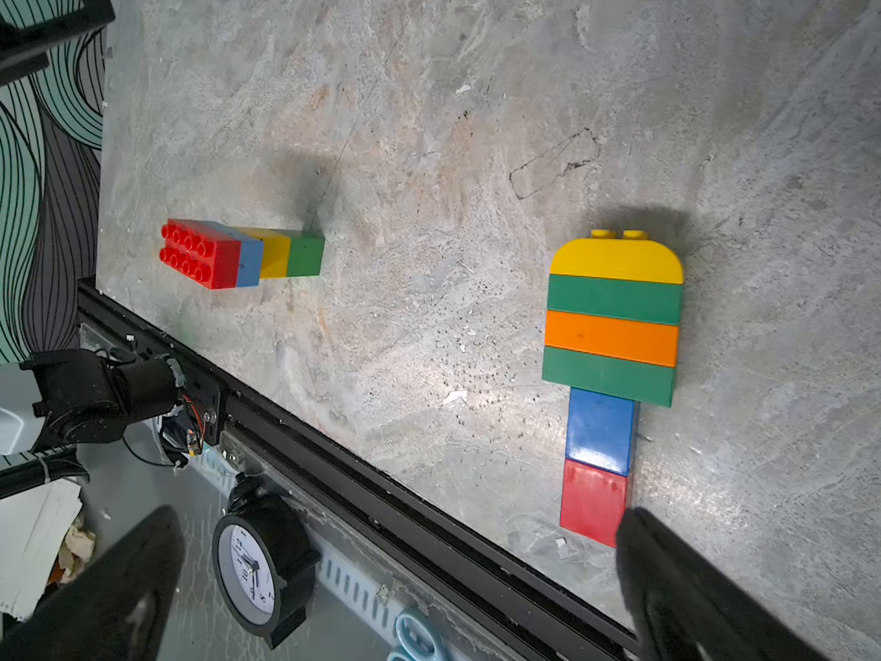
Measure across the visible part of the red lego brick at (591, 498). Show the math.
Real size ~ 3.7 cm
Edges: (582, 535), (599, 469)
Apparent size = sqrt((599 - 582)**2 + (535 - 469)**2) = 68 px
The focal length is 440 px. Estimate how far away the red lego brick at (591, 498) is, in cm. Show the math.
Depth = focal length * real size / apparent size = 440 * 3.7 / 68 = 23.9 cm
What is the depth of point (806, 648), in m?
0.064
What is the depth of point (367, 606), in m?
0.374
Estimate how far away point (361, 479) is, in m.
0.378
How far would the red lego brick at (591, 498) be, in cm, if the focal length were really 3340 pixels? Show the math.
Depth = focal length * real size / apparent size = 3340 * 3.7 / 68 = 181.7 cm
